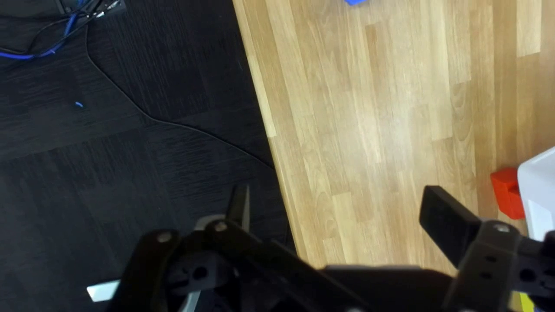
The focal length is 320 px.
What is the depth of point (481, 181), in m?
0.431
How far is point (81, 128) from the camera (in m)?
1.263
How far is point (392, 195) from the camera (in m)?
0.439
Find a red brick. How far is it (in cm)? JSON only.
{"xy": [506, 191], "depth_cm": 40.2}
